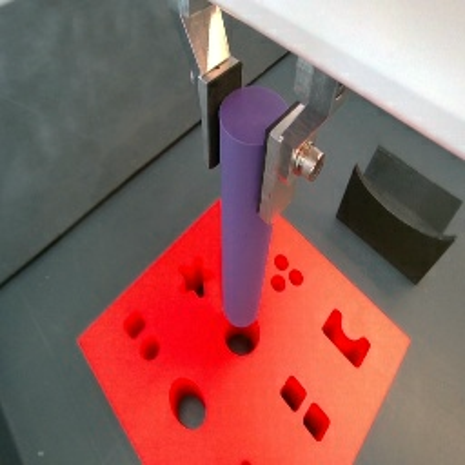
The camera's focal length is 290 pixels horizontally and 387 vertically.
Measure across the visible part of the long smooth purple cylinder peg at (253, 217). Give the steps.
Actual span ≈ 15.6 cm
Opposite edges: (253, 88), (253, 320)
Apparent span = 320 − 88 = 232 px
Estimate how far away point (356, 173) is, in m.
0.343
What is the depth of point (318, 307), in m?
0.284
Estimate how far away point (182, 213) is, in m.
0.402
